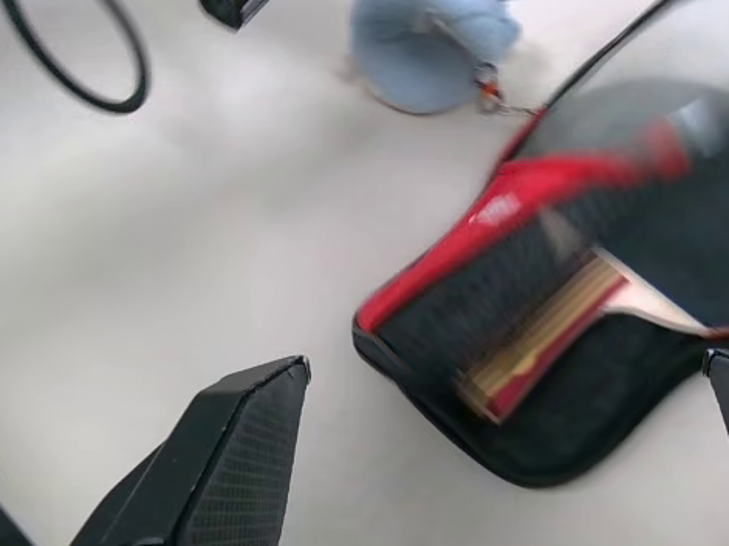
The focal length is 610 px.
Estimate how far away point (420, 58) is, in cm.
33.9
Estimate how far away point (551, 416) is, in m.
0.255
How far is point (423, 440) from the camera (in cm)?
26.1
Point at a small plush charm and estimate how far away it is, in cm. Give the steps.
Pixel: (412, 39)
Edges: (351, 18), (480, 66)
Span in pixels = sqrt((480 - 351)^2 + (66 - 18)^2) = 138 px
Actual span: about 7.7 cm
Distance from the camera = focal length * actual span / span in pixels = 610 * 7.7 / 138 = 34.0 cm
